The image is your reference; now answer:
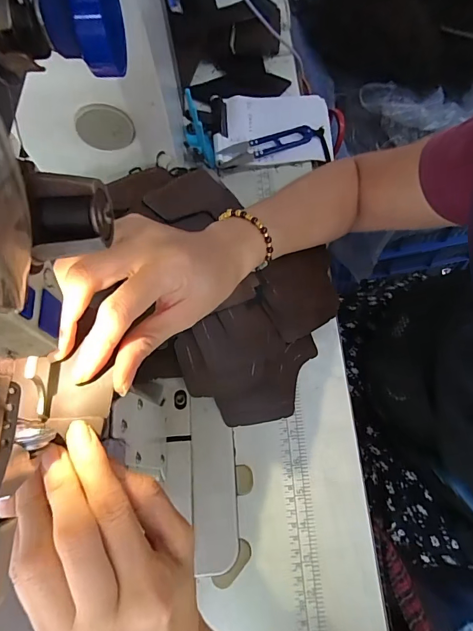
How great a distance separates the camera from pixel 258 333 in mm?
369

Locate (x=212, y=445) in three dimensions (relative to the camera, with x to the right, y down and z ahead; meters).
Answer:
(-0.022, 0.122, 0.373)

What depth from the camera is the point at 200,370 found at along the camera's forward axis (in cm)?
36.1

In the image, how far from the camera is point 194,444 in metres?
0.372

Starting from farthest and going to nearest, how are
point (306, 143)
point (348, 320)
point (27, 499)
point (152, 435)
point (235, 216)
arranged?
1. point (348, 320)
2. point (306, 143)
3. point (152, 435)
4. point (235, 216)
5. point (27, 499)

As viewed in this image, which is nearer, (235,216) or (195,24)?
(235,216)

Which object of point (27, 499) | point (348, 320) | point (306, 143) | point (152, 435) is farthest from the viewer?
point (348, 320)

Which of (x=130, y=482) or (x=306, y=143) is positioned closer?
(x=130, y=482)

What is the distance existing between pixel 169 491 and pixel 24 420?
0.186 metres

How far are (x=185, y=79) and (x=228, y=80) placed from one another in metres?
0.077

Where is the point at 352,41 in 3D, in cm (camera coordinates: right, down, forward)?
(21.5, -50.7, 70.8)

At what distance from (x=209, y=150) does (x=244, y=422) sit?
0.331m

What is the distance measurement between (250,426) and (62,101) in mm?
319

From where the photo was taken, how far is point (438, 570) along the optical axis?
1.601ft

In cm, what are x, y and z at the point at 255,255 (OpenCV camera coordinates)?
(1.4, -4.4, 29.1)

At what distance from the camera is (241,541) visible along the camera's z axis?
0.347 m

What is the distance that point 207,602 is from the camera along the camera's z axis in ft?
1.100

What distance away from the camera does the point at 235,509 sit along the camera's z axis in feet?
1.170

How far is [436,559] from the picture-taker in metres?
0.483

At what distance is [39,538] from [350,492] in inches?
10.29

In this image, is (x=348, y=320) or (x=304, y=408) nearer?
(x=304, y=408)

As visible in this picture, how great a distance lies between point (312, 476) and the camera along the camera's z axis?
35.6 cm

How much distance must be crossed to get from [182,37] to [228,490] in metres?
0.549
